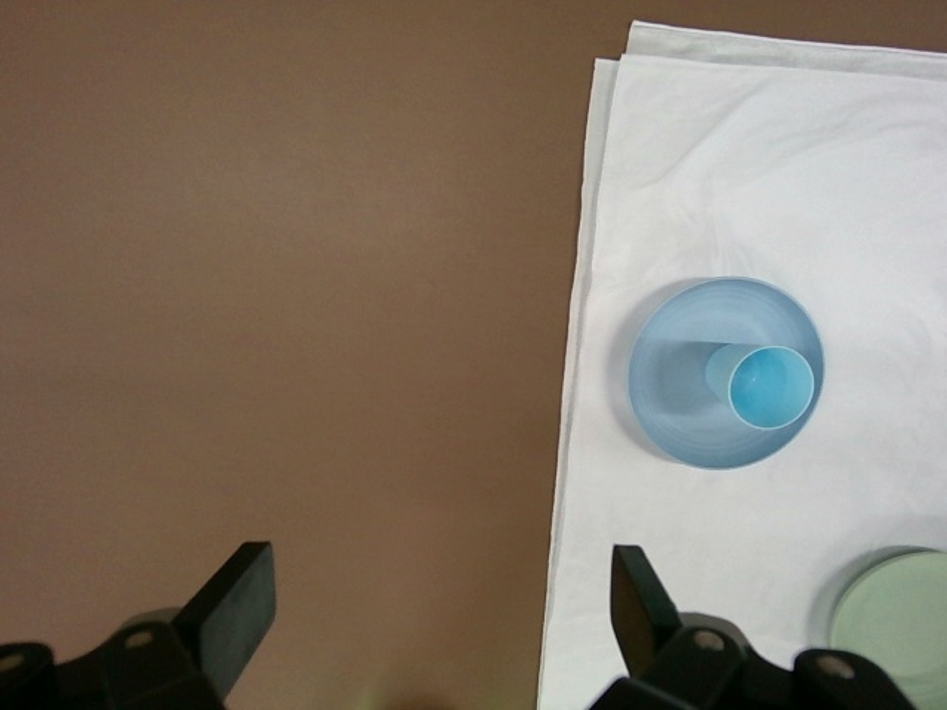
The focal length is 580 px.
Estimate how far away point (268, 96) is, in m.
0.567
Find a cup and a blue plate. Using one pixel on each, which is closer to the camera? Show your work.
Cup: at (770, 386), depth ≈ 53.8 cm
Blue plate: at (678, 395), depth ≈ 59.6 cm
Compare the depths: 53.8 < 59.6
Answer: cup
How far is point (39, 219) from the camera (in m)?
0.595
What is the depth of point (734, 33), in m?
0.543
